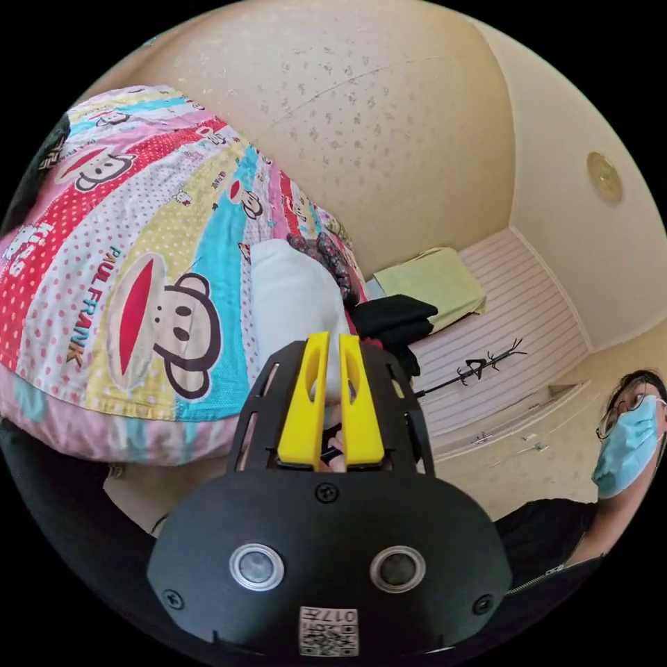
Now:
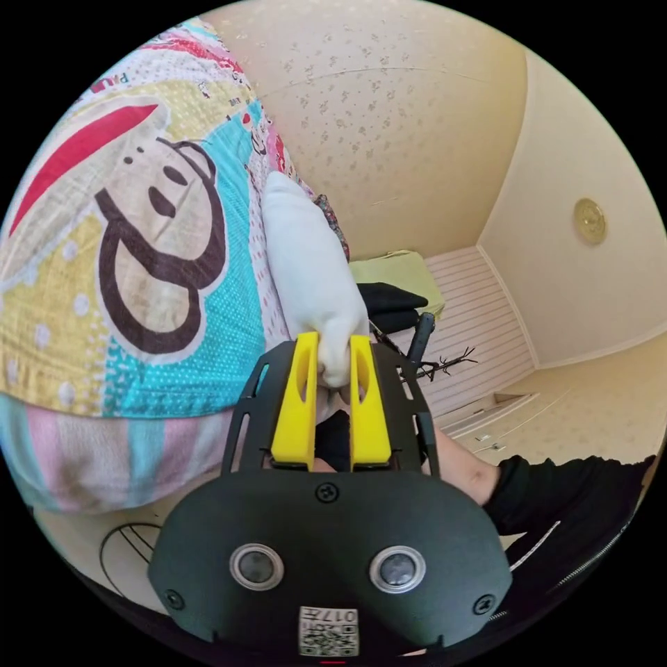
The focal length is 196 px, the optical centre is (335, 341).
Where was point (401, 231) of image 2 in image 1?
[427, 229]
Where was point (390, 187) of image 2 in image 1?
[403, 190]
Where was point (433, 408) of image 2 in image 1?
[484, 407]
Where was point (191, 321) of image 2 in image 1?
[205, 384]
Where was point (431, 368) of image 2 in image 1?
[479, 365]
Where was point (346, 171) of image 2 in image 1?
[355, 187]
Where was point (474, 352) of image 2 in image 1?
[523, 343]
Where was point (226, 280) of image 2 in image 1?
[221, 358]
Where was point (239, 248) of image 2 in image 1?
[231, 332]
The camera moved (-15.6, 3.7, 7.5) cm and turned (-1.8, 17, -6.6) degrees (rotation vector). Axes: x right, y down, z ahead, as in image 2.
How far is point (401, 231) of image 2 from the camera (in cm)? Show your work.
Same point in image 1: (427, 229)
Lens distortion: too large to triangulate
Depth ≈ 182.0 cm
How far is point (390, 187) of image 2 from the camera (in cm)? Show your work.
Same point in image 1: (403, 190)
Lens distortion: too large to triangulate
Depth ≈ 133.4 cm
